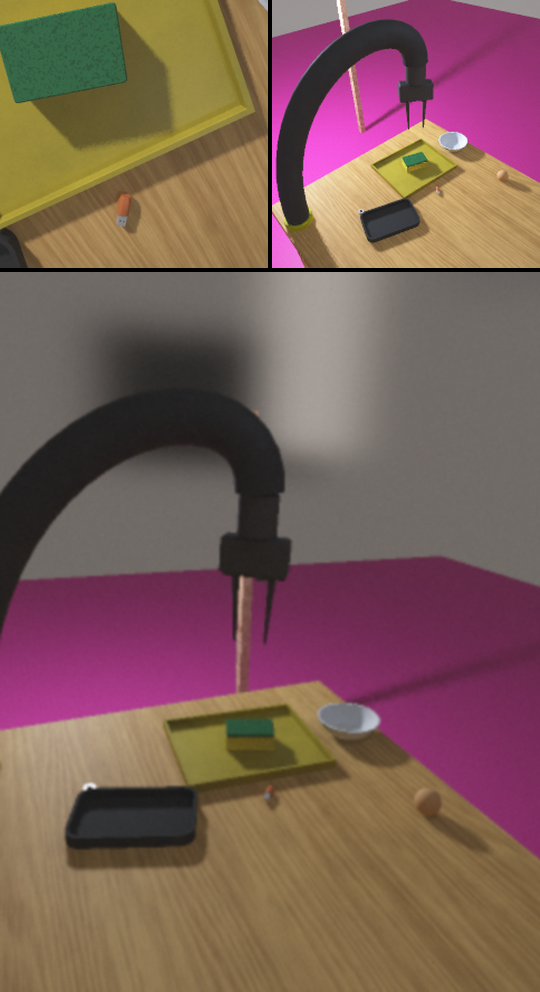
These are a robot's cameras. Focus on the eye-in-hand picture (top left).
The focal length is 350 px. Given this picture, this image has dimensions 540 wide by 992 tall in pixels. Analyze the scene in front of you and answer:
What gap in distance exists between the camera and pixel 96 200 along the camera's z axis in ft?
1.079

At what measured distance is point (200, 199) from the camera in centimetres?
34.4

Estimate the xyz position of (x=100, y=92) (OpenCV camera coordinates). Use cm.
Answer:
(-2.8, -3.4, 29.1)

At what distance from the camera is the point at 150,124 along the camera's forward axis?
1.008ft

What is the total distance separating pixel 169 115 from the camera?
307 millimetres

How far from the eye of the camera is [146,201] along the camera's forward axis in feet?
1.106

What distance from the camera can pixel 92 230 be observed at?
13.38 inches

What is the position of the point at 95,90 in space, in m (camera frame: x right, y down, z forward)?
(-0.033, -0.037, 0.290)

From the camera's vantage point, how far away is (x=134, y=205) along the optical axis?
0.337m

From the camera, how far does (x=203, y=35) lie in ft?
0.944

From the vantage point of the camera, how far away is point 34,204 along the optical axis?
0.310 m
